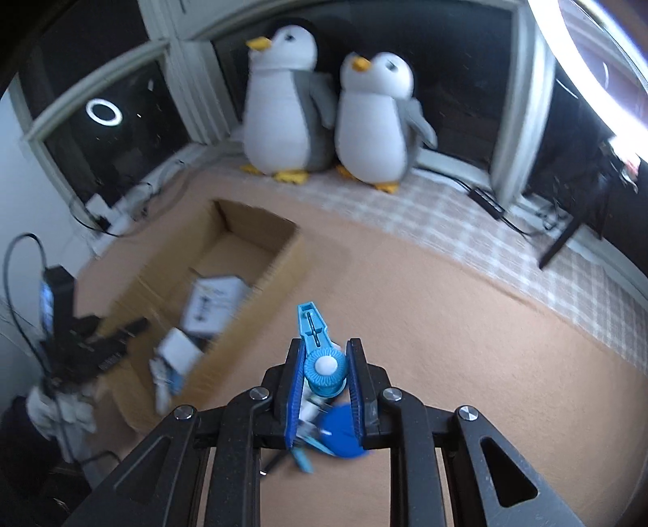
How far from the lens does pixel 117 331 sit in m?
0.218

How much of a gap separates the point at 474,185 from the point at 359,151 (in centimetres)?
19.6

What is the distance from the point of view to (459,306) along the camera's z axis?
0.238 meters

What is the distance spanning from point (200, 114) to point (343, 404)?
73.6cm

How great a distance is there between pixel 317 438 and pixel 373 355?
0.093m

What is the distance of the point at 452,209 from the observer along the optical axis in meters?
0.317

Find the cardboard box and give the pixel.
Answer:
[242,276]

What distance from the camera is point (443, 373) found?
8.07 inches

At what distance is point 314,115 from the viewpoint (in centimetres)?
32.8

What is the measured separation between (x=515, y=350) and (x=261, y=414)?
256 mm

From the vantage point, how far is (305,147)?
14.20 inches

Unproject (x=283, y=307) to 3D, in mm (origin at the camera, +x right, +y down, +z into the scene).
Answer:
(-46, 28, 270)

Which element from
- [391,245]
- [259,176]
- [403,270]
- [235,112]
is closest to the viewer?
[403,270]

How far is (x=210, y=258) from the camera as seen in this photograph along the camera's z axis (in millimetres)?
322

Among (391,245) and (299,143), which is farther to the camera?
(299,143)

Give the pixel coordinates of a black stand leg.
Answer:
[563, 239]

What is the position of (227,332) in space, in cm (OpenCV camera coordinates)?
(-8.1, 4.2, 19.3)

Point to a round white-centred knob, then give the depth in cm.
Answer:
[324,367], 10.4 cm

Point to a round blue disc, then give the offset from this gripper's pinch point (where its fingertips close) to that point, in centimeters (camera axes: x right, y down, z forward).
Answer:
(342,434), offset (1.3, 9.0, 4.9)

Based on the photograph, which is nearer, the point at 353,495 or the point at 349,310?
the point at 353,495

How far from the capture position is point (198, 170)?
50.9 centimetres
